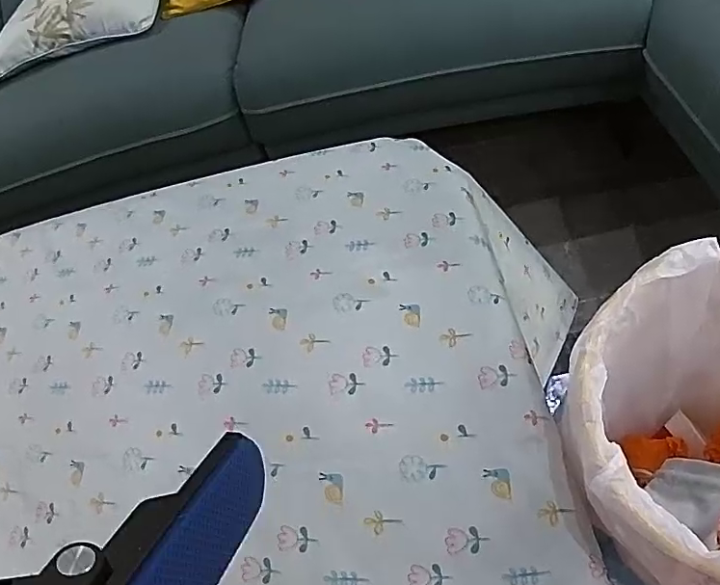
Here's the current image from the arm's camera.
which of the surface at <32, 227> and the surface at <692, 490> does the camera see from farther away surface at <32, 227>
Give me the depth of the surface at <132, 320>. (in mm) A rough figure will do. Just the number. 466
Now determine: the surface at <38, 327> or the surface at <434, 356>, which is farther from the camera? surface at <38, 327>
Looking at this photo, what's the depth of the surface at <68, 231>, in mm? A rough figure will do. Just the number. 563
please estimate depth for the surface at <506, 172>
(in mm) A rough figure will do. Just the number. 1151
